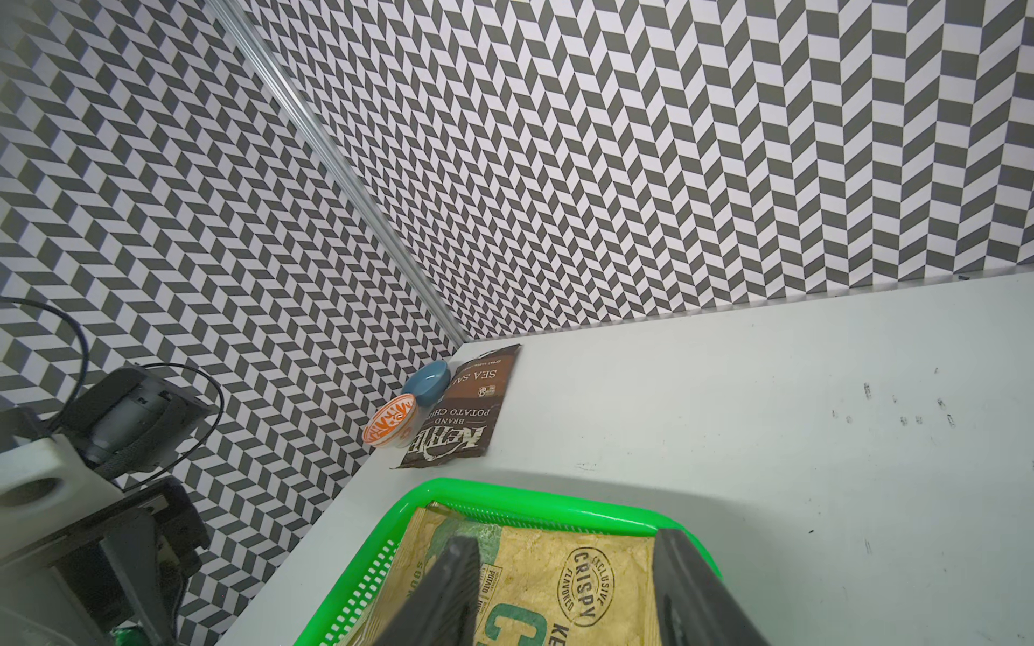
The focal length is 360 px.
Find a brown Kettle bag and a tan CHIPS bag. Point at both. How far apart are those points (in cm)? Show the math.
Brown Kettle bag: pixel (467, 413), depth ≈ 63.4 cm
Tan CHIPS bag: pixel (537, 582), depth ≈ 27.1 cm
Offset in the image plane ≈ 13.3 cm
Depth offset = 63.4 - 27.1 = 36.3 cm
Total distance = √(offset in the image plane² + depth offset²) = √(13.3² + 36.3²) = 38.7 cm
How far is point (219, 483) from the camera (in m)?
0.588
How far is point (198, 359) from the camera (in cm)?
58.1
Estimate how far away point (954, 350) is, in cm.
35.2
